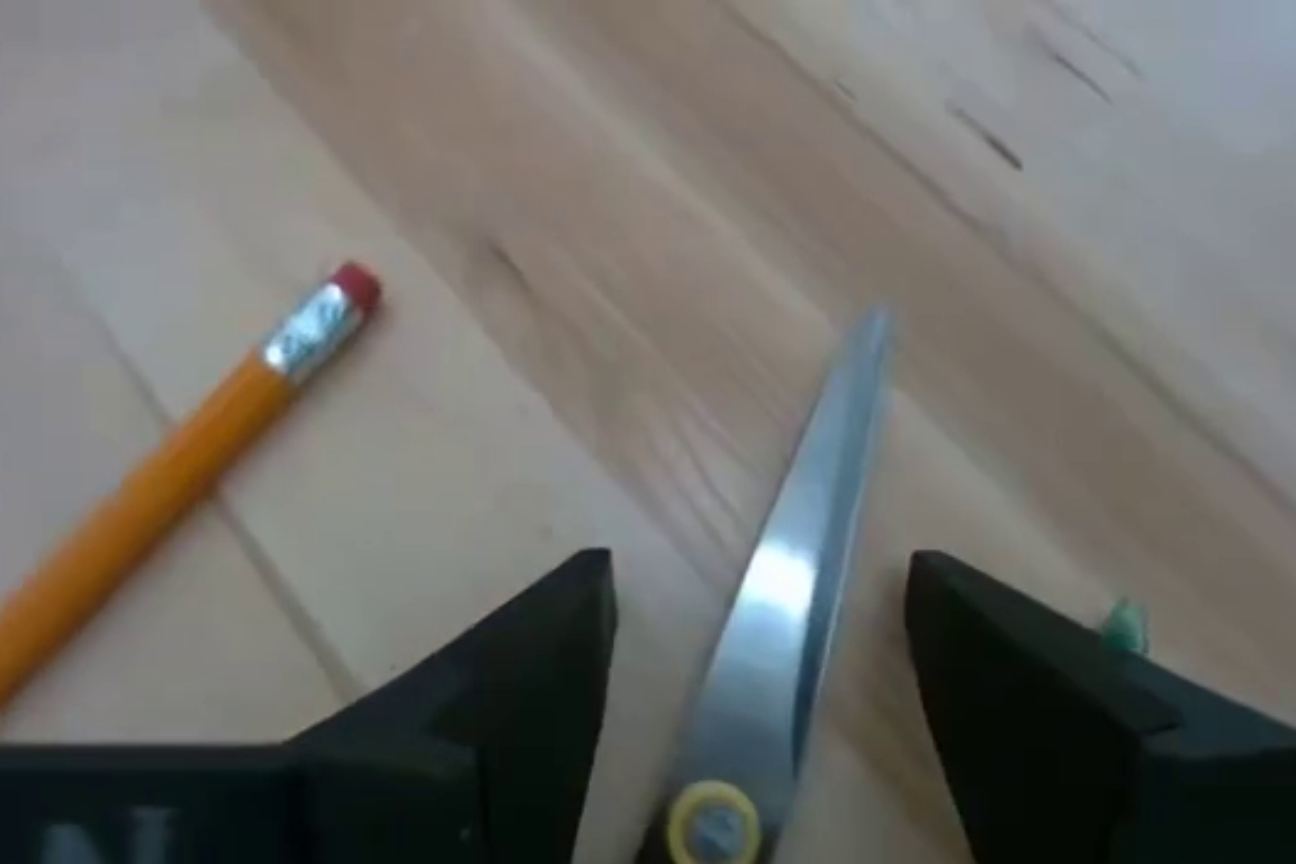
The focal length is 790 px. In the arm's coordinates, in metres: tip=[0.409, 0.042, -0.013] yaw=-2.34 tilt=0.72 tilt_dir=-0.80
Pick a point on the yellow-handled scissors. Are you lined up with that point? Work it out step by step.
Yellow-handled scissors: pixel (774, 609)
Where the gripper would land, going straight down: (755, 571)
Error right in the image ≈ 0.002 m
Error up in the image ≈ -0.005 m
Image right, in the arm's axes = (cos(yaw), sin(yaw)) = (cos(-2.34), sin(-2.34)) = (-0.696, -0.718)
Image up, in the arm's axes = (-sin(yaw), cos(yaw)) = (0.718, -0.696)
Move = error right × image right + error up × image up = 0.002 × (-0.696, -0.718) + (-0.005) × (0.718, -0.696) = (-0.005, 0.002) m
Goal = tip + move = (0.409, 0.042) + (-0.005, 0.002) = (0.404, 0.044) m
Length of the move = √((-0.005)² + 0.002²) = 0.005 m
Lined up (within 0.02 m)? 0.005 < 0.02, so yes
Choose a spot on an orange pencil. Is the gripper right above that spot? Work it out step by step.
Orange pencil: pixel (143, 511)
Where the gripper would land, going straight down: (755, 571)
Error right in the image ≈ -0.081 m
Error up in the image ≈ 0.005 m
Image right, in the arm's axes = (cos(yaw), sin(yaw)) = (cos(-2.34), sin(-2.34)) = (-0.696, -0.718)
Image up, in the arm's axes = (-sin(yaw), cos(yaw)) = (0.718, -0.696)
Move = error right × image right + error up × image up = -0.081 × (-0.696, -0.718) + 0.005 × (0.718, -0.696) = (0.060, 0.055) m
Goal = tip + move = (0.409, 0.042) + (0.060, 0.055) = (0.469, 0.097) m
Length of the move = √(0.060² + 0.055²) = 0.081 m
Lined up (within 0.02 m)? 0.081 ≥ 0.02, so no
